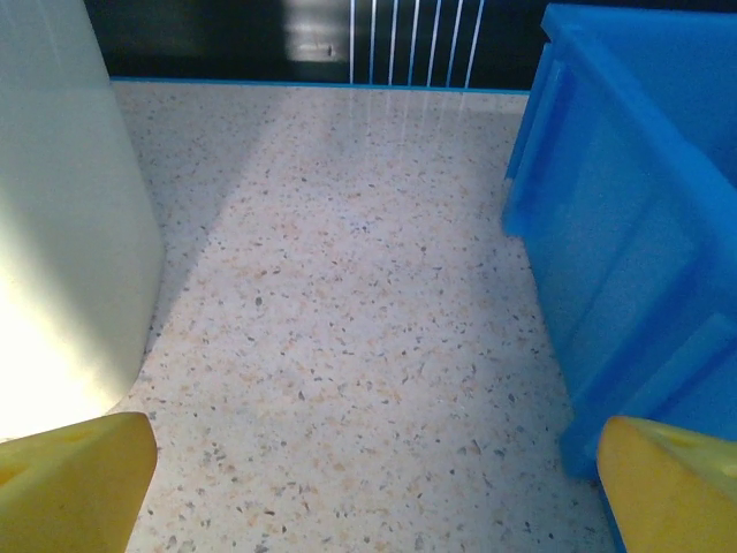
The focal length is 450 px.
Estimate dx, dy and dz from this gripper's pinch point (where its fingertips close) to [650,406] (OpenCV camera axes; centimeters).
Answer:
(7.9, 0.3, 3.4)

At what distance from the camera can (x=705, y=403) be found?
111mm

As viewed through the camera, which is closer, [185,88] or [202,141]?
[202,141]

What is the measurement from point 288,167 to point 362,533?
229 millimetres

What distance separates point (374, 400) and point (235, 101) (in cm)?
28.9

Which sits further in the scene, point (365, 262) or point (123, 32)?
point (123, 32)

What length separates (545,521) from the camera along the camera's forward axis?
0.159 meters

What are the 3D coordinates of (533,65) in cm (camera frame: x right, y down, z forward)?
(15.7, -20.0, 42.2)

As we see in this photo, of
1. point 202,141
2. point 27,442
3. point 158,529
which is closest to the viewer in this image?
point 27,442

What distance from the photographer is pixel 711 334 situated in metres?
0.104

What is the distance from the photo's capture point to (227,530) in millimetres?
153

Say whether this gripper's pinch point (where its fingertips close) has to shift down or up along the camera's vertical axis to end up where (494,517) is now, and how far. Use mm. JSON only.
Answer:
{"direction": "down", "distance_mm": 53}

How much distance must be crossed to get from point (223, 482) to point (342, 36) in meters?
0.377

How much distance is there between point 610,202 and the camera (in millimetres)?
156

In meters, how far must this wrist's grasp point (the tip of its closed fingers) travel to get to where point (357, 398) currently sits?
0.099

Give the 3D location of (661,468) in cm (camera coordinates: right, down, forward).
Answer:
(4.9, 3.2, 7.4)

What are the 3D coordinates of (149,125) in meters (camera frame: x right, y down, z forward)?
(-0.167, -0.115, 0.339)

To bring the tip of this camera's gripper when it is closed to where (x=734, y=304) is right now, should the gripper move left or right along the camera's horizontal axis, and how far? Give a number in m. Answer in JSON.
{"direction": "right", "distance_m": 0.080}

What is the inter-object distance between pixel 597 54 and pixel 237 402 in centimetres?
19.8

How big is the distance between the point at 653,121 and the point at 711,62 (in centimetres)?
12.3

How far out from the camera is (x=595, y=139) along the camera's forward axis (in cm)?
16.7

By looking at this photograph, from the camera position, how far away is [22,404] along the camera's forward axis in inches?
6.37

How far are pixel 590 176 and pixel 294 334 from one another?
0.469 ft

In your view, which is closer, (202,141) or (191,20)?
(202,141)

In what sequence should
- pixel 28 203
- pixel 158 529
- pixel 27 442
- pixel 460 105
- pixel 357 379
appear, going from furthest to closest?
pixel 460 105
pixel 357 379
pixel 158 529
pixel 28 203
pixel 27 442

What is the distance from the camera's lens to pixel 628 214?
0.144 meters

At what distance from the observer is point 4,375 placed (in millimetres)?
148
